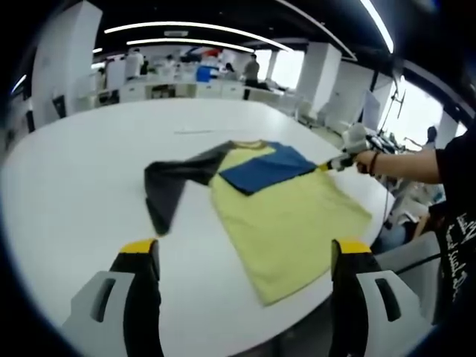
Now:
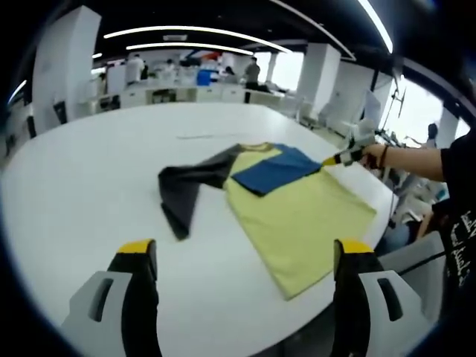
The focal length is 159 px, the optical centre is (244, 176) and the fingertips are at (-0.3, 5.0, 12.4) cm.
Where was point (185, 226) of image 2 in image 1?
[166, 223]
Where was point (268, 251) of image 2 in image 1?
[250, 254]
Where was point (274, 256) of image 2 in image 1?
[255, 259]
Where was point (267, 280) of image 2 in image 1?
[246, 283]
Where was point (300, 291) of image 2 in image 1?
[280, 297]
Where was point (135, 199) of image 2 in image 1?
[121, 195]
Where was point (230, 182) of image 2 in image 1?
[217, 179]
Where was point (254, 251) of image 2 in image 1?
[235, 252]
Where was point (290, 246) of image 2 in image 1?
[275, 248]
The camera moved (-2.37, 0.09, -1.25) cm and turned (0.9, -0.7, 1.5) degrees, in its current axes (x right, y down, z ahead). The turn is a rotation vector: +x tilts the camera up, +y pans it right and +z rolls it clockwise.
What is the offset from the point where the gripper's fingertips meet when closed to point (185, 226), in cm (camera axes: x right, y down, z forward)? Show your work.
Match in image 1: (166, 223)
Lens distortion: too large to triangulate
Depth ≈ 24.4 cm
Right of the camera ≈ -9.8 cm
Down from the camera ≈ 8.5 cm
From the fingertips = (right, down, depth) - fingertips = (-9.8, 8.5, 24.4) - (-0.3, 5.0, 12.4) = (-9.5, 3.5, 12.0) cm
Between the fingers? no
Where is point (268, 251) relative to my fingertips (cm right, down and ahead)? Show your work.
Match in image 1: (250, 254)
Lens distortion: too large to triangulate
Depth ≈ 23.2 cm
Right of the camera ≈ 3.9 cm
Down from the camera ≈ 12.1 cm
From the fingertips = (right, down, depth) - fingertips = (3.9, 12.1, 23.2) - (-0.3, 5.0, 12.4) = (4.2, 7.1, 10.8) cm
Between the fingers? no
